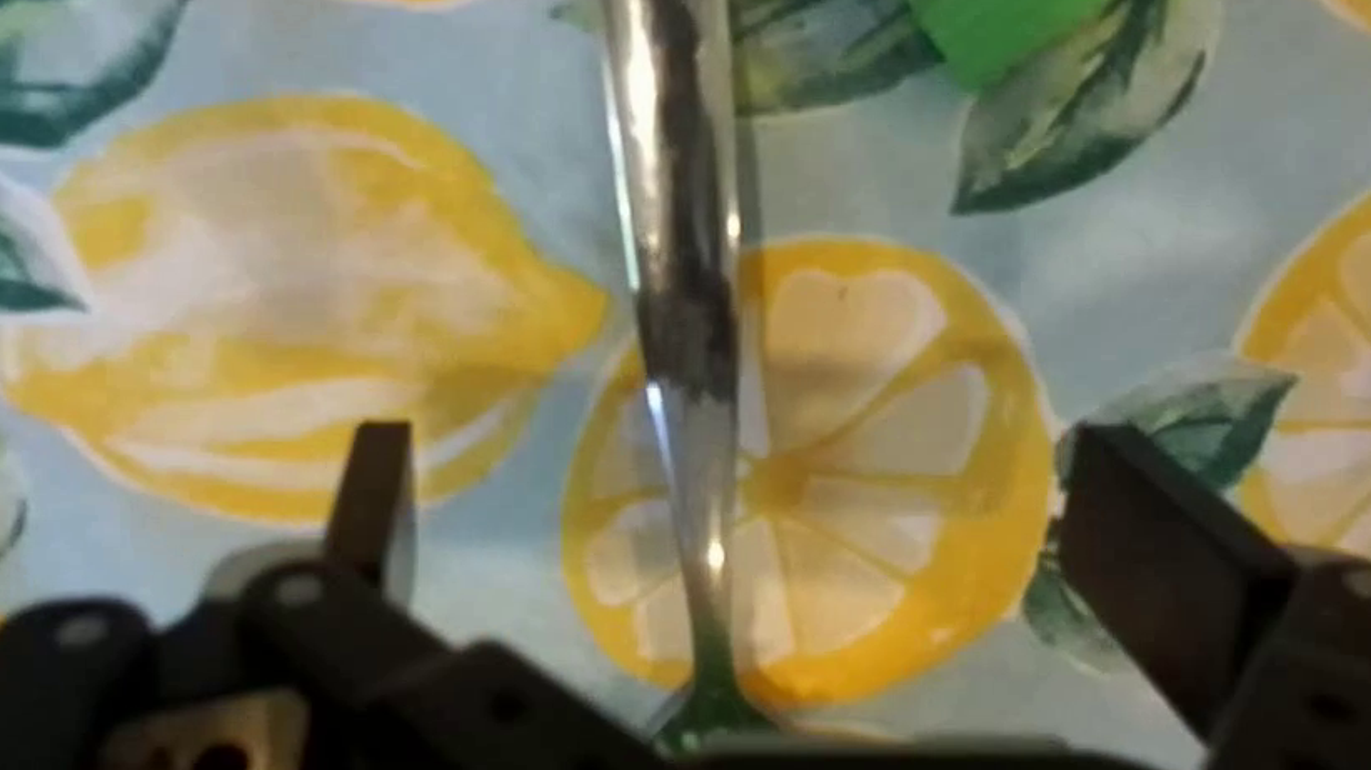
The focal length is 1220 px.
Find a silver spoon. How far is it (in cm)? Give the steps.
Position in the image: (679, 87)
Endpoints: (625, 232), (739, 222)
Size in the image = √((739 − 625)² + (232 − 222)²) = 114 px
Real size ≈ 1.6 cm
Depth = focal length × real size ÷ size in the image = 1220 × 1.6 ÷ 114 = 17.1 cm
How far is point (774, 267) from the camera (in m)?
0.17
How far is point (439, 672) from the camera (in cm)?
9.5
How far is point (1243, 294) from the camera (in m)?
0.17
